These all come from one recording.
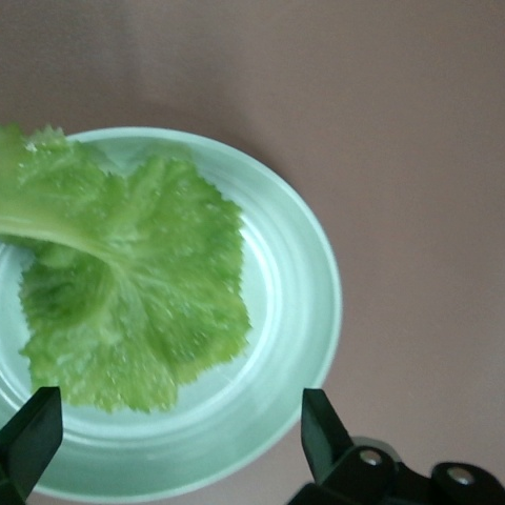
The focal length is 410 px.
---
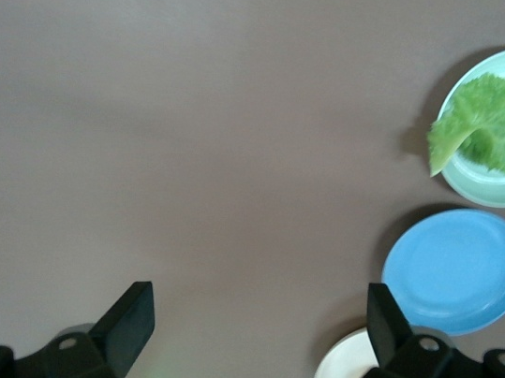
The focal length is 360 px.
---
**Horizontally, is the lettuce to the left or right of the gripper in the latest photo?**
right

